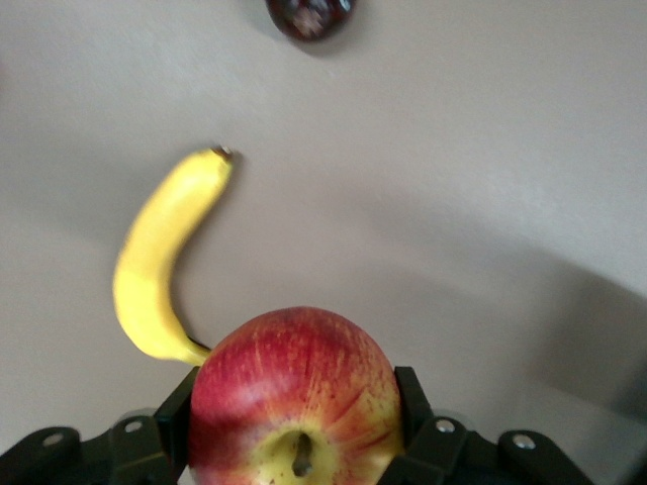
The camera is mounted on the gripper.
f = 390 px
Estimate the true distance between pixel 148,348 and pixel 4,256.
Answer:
14.5cm
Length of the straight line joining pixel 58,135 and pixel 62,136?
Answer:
0.3cm
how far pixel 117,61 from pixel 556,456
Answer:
34.5cm
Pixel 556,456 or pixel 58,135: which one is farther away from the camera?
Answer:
pixel 58,135
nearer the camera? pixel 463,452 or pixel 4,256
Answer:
pixel 463,452
